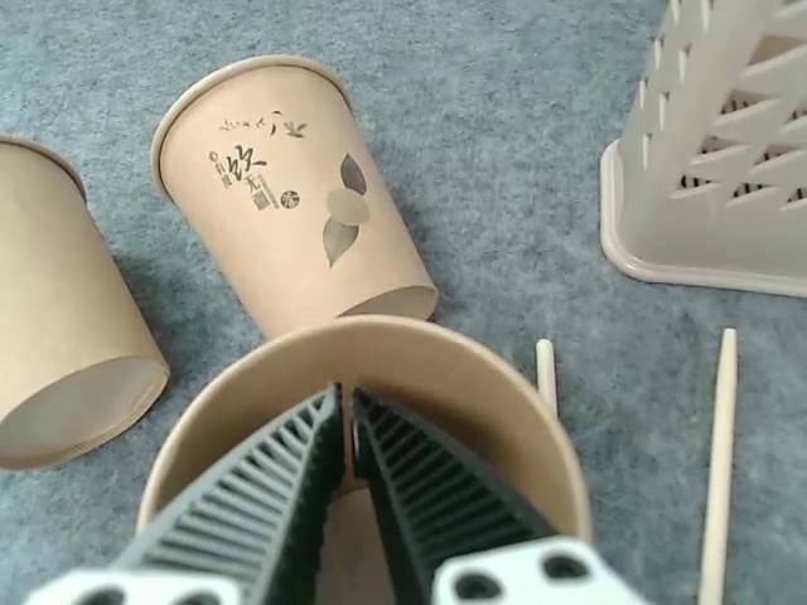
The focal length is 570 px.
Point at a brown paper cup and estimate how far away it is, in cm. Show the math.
Location: (261, 158)
Edge pixels: (207, 246), (377, 169)
Size in the image = √((377 - 207)² + (246 - 169)²) = 187 px
Physical size ≈ 5.9 cm
Distance = focal length × physical size / size in the image = 570 × 5.9 / 187 = 18.0 cm
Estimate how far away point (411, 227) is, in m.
0.235
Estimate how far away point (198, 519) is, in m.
0.087
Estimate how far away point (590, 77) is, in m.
0.270
